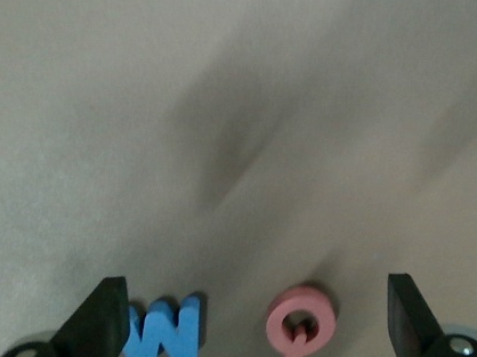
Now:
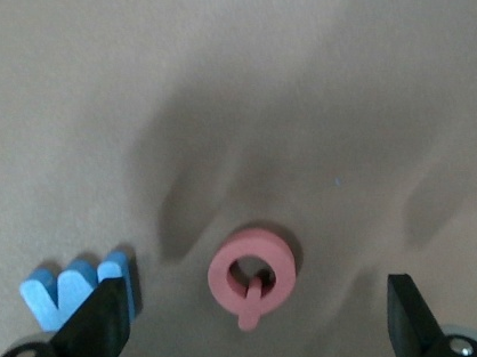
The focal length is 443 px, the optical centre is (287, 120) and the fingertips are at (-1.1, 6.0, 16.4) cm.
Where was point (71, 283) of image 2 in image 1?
[156, 322]
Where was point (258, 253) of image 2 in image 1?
[304, 307]
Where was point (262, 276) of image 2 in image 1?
[305, 323]
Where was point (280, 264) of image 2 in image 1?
[323, 317]
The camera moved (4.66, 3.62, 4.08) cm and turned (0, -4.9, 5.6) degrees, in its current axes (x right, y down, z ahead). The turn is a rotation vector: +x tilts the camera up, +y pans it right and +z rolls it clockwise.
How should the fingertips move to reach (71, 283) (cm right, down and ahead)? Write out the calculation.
Match in image 1: (156, 322)
Lens distortion: small
With the camera's turn undone = (156, 322) rotated by (0, 4.9, -5.6) degrees = (216, 328)
Disparity in x = 216 - 71 = 145 px
Pixels from centre = 216 - 287 = -71 px
Depth = (focal length × move right - pixels from centre × move ahead) / disparity = (443 × 4.66 - (-71) × 4.08) / 145 = (2064.38 - (-289.68)) / 145 = 2354.06 / 145 = 16.2 cm
Right of the camera = (x - centre x) × depth / focal length = (71 - 287) × 16.2 / 443 = -7.9 cm
Down from the camera = (y - centre y) × depth / focal length = (283 - 120) × 16.2 / 443 = 6.0 cm
From the fingertips = (right, down, depth) - fingertips = (-7.9, 6.0, 16.2) - (-1.1, 6.0, 16.4) = (-6.8, 0.0, -0.2) cm
Between the fingers? no
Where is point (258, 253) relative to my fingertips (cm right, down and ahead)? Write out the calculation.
Match in image 1: (304, 307)
Lens distortion: small
With the camera's turn undone = (304, 307) rotated by (0, 4.9, -5.6) degrees = (361, 304)
Disparity in x = 361 - 258 = 103 px
Pixels from centre = 361 - 287 = 74 px
Depth = (focal length × move right - pixels from centre × move ahead) / disparity = (443 × 4.66 - 74 × 4.08) / 103 = (2064.38 - 301.92) / 103 = 1762.46 / 103 = 17.1 cm
Right of the camera = (x - centre x) × depth / focal length = (258 - 287) × 17.1 / 443 = -1.1 cm
Down from the camera = (y - centre y) × depth / focal length = (253 - 120) × 17.1 / 443 = 5.1 cm
From the fingertips = (right, down, depth) - fingertips = (-1.1, 5.1, 17.1) - (-1.1, 6.0, 16.4) = (0.0, -0.9, 0.7) cm
Between the fingers? maybe
